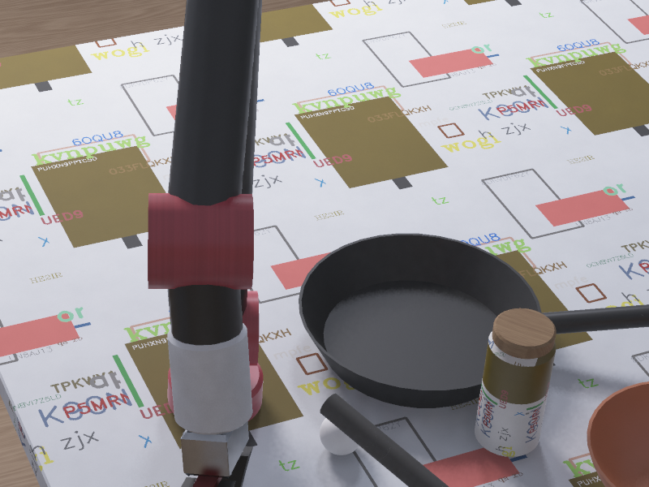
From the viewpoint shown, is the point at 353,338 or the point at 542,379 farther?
the point at 353,338

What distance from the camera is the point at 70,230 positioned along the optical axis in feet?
6.071

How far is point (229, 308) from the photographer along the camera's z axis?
49.21 inches

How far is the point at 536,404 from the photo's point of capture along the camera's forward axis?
5.180ft

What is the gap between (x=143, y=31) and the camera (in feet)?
12.484

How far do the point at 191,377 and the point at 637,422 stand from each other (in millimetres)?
539

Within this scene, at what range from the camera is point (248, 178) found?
4.773 ft

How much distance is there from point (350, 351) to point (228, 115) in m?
0.525

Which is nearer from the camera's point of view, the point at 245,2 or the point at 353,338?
the point at 245,2

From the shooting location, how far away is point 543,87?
213.2 centimetres

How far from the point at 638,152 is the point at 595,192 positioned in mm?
104

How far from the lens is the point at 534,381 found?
5.107ft

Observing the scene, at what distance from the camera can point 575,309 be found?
1796mm

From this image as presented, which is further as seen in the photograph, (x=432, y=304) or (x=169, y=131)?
(x=169, y=131)

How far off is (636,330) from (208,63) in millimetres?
701

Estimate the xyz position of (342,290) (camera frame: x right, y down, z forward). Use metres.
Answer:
(0.019, 0.048, 1.781)

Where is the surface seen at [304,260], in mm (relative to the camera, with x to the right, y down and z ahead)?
(-21, 18, 1834)
